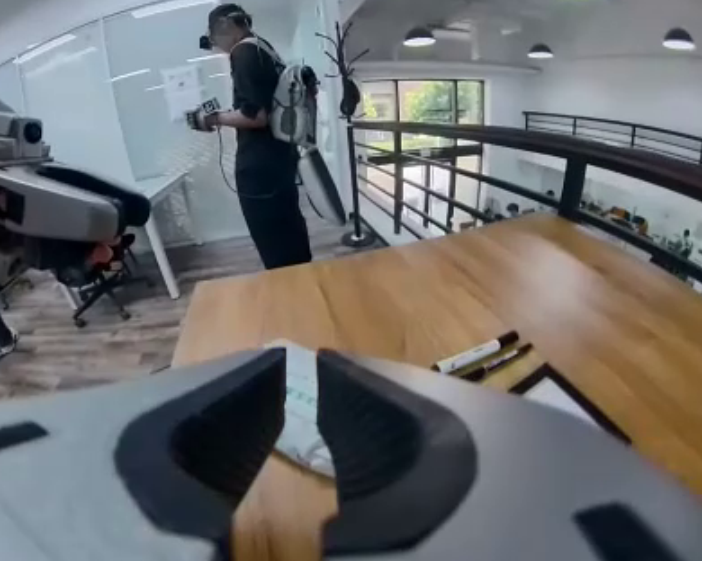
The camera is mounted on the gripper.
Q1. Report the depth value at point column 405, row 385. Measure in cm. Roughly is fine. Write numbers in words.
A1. nine centimetres

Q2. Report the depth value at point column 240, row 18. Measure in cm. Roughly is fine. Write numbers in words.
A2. seventy-seven centimetres

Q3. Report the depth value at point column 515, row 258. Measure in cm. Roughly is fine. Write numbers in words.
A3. fifty-nine centimetres

